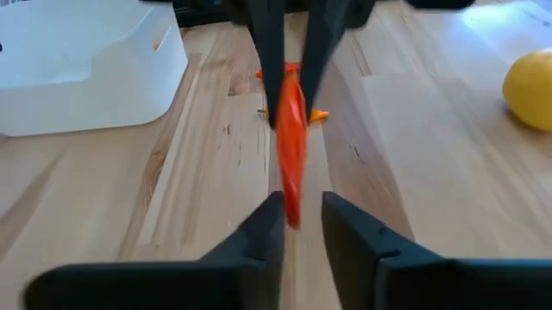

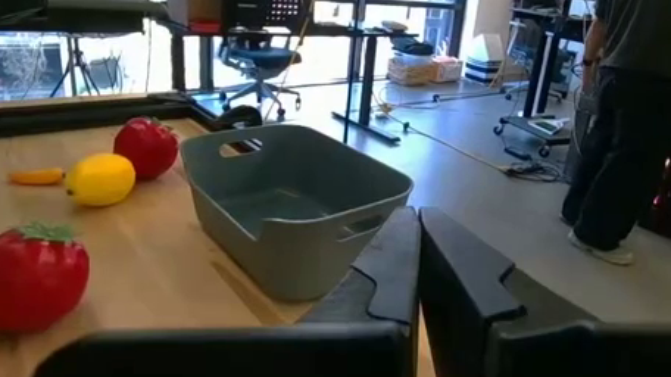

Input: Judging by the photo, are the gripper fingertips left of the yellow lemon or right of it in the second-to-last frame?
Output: Left.
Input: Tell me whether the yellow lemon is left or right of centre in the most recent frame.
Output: Left.
